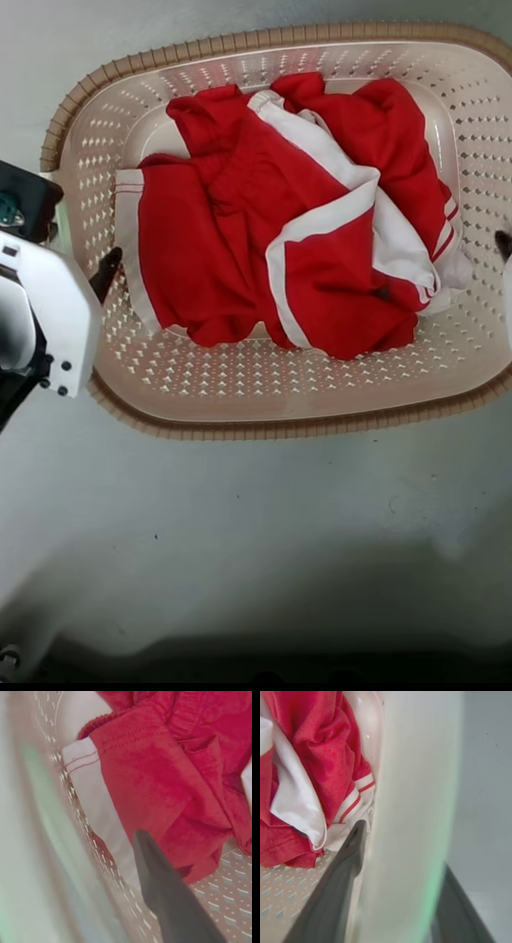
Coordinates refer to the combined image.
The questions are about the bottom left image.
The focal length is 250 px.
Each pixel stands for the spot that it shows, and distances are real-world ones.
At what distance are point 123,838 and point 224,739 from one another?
110mm

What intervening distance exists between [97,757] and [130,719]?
3.7 cm

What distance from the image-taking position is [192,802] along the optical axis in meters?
0.209

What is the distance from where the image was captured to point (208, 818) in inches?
8.36

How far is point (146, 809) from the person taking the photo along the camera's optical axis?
0.681 feet

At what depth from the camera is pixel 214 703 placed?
0.190 metres

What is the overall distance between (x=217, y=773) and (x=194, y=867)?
7.9cm

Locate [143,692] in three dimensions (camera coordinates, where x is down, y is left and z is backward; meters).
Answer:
(-0.096, -0.013, -0.196)

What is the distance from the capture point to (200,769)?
0.200 metres

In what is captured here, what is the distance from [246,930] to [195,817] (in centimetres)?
8.9

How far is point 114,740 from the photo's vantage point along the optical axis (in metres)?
0.195

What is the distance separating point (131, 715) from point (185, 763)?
0.054m

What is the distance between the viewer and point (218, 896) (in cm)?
21.5

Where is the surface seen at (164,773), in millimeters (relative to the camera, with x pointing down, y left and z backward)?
(-34, -29, -200)

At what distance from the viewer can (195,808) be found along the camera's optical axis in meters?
0.211

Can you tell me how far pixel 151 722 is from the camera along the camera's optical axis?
0.620 ft

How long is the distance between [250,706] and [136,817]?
11.4cm

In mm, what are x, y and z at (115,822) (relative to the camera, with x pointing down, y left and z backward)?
(4, 9, -214)
